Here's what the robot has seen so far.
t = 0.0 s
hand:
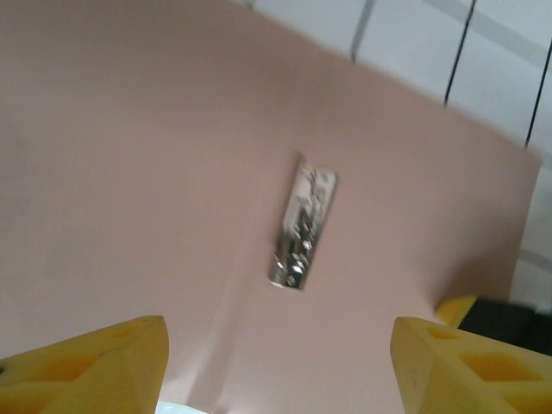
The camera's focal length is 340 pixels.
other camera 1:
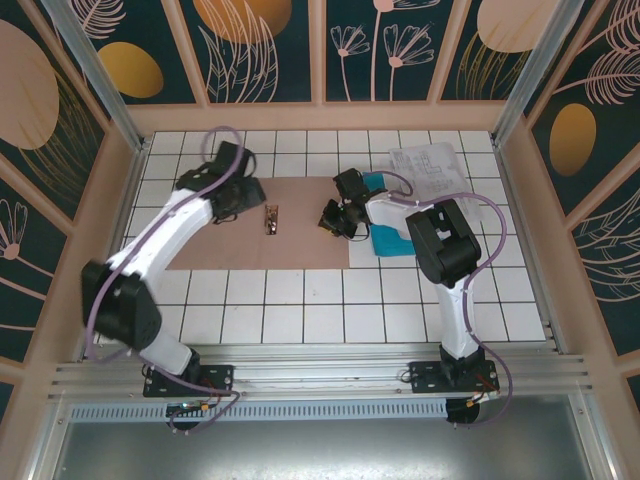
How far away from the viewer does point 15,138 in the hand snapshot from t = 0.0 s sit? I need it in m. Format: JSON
{"value_m": 0.235}

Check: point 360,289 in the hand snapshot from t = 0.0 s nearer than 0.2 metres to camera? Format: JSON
{"value": false}

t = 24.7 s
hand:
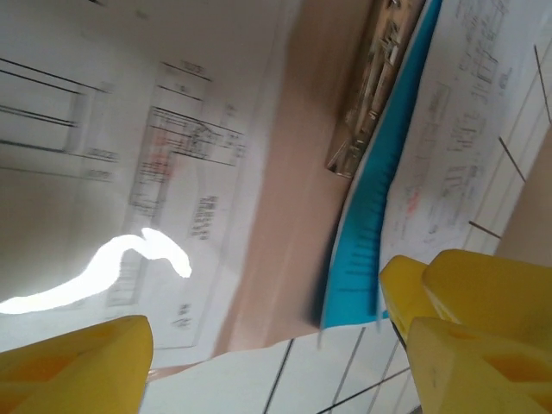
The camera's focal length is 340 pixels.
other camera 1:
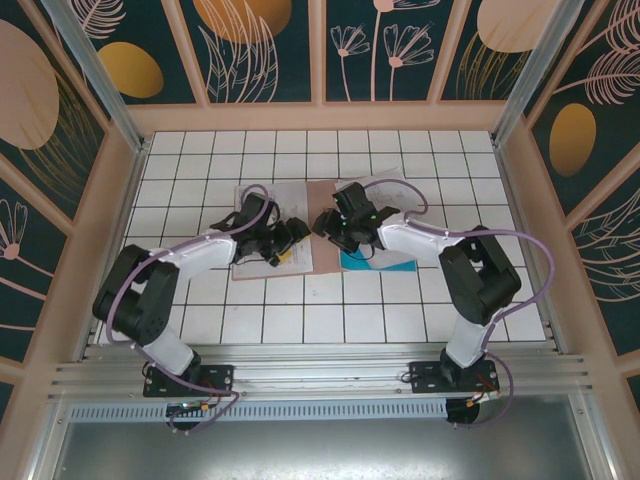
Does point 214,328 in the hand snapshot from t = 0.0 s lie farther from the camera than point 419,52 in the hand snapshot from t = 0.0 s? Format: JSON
{"value": false}

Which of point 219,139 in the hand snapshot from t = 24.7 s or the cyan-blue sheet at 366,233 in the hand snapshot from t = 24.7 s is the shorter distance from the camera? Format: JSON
{"value": "point 219,139 in the hand snapshot from t = 24.7 s"}

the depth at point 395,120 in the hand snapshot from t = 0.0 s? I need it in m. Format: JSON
{"value_m": 0.302}

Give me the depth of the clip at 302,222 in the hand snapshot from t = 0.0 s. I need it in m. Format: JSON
{"value_m": 0.276}

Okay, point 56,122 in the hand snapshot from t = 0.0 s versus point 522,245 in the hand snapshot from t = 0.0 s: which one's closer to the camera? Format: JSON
{"value": "point 56,122 in the hand snapshot from t = 0.0 s"}

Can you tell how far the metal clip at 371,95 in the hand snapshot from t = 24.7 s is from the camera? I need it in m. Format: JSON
{"value_m": 0.187}

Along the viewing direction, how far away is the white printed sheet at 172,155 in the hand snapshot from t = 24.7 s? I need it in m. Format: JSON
{"value_m": 0.121}

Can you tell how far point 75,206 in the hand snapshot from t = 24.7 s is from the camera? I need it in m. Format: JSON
{"value_m": 0.105}

